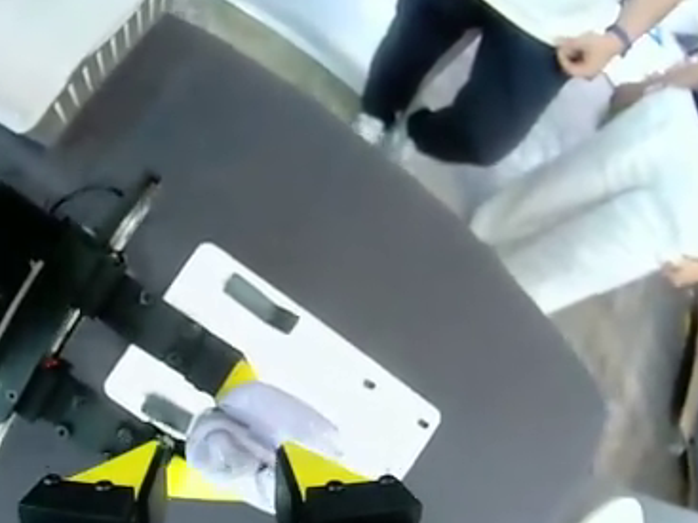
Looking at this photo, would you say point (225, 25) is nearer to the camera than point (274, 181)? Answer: no
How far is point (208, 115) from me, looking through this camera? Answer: 339 millimeters
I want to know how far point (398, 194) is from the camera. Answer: 402 millimeters
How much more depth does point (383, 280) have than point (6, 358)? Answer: 292 millimeters
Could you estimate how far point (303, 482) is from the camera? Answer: 82 millimeters
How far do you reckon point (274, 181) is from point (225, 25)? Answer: 1097 millimeters
